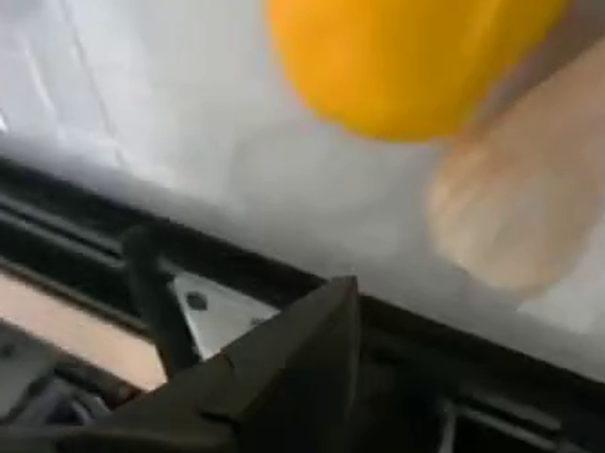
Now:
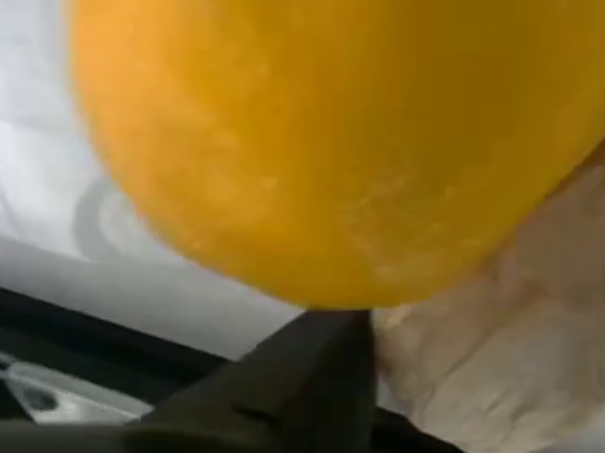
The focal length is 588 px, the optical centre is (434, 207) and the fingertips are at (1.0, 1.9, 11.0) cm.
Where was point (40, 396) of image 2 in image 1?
[197, 298]
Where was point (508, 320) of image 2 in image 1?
[497, 173]
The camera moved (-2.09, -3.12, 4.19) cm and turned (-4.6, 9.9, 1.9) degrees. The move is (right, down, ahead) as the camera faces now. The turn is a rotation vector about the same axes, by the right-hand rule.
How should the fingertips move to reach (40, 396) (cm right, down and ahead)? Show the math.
In image 1: (197, 298)
Lens distortion: small
Without the rotation = (197, 298) rotated by (4.6, -9.9, -1.9) degrees = (75, 266)
Shift in y = 266 − 396 = -130 px
Pixels from centre = 266 − 207 = 59 px
Depth = (focal length × move down − pixels from centre × move ahead) / shift = (588 × (-3.12) − 59 × 4.19) / (-130) = (-1834.56 − 247.21) / (-130) = -2081.77 / (-130) = 16.0 cm
Right of the camera ≈ -10.9 cm
Down from the camera ≈ 5.2 cm
Offset = (right, down, depth) − fingertips = (-10.9, 5.2, 16.0) − (1.0, 1.9, 11.0) = (-11.9, 3.3, 5.0) cm
Would closing now pinch that exact spot? no
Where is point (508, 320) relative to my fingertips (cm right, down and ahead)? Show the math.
In image 1: (497, 173)
Lens distortion: small
Without the rotation = (497, 173) rotated by (4.6, -9.9, -1.9) degrees = (393, 125)
Shift in y = 125 − 320 = -195 px
Pixels from centre = 125 − 207 = -82 px
Depth = (focal length × move down − pixels from centre × move ahead) / shift = (588 × (-3.12) − (-82) × 4.19) / (-195) = (-1834.56 − (-343.58)) / (-195) = -1490.98 / (-195) = 7.6 cm
Right of the camera = (x − centre x) × depth / focal length = (508 − 434) × 7.6 / 588 = 1.0 cm
Down from the camera = (y − centre y) × depth / focal length = (320 − 207) × 7.6 / 588 = 1.5 cm
Offset = (right, down, depth) − fingertips = (1.0, 1.5, 7.6) − (1.0, 1.9, 11.0) = (0.0, -0.4, -3.4) cm
Would closing now pinch that exact spot? maybe
